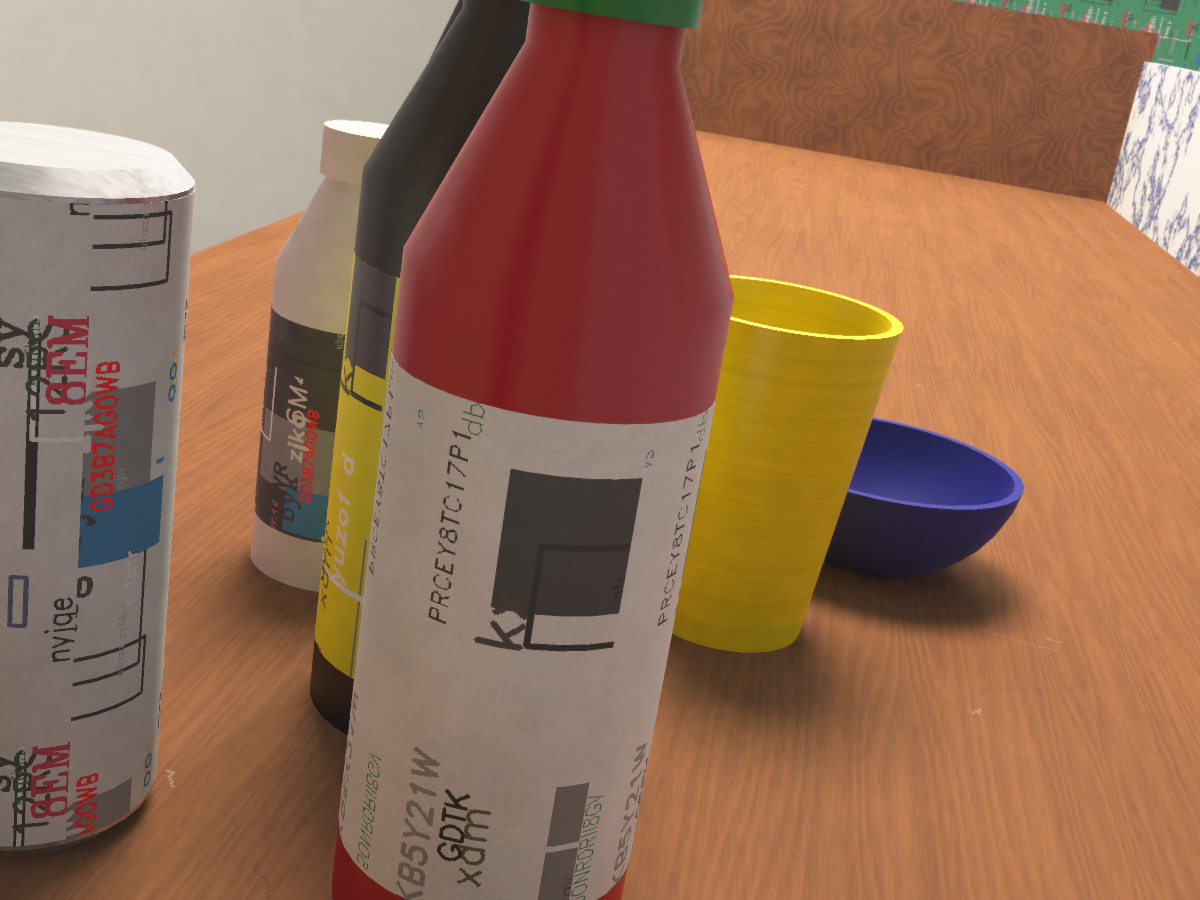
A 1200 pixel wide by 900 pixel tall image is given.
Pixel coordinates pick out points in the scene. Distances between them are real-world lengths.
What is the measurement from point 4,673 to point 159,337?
2.65 inches

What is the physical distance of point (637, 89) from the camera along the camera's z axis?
0.761 ft

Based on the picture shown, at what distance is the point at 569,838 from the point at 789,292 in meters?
0.222

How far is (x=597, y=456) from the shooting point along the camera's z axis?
23.6 cm

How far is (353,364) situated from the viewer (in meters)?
0.325

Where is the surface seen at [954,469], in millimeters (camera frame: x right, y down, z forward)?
(128, 7, 528)

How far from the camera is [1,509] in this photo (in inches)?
10.05

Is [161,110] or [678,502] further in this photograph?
[161,110]

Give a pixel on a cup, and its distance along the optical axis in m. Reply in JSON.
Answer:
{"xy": [779, 459], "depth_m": 0.394}

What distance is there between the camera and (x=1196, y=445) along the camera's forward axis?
2.375 ft

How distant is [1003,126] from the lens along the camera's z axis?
1754mm

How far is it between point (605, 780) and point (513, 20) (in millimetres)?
156

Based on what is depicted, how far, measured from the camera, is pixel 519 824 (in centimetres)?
25.7

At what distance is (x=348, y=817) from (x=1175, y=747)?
24.5 cm

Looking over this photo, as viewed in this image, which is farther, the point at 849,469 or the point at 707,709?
the point at 849,469

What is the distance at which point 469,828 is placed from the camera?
0.257 meters

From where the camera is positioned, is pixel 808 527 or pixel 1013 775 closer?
pixel 1013 775

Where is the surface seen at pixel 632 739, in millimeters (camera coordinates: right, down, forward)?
(6, 52, 265)
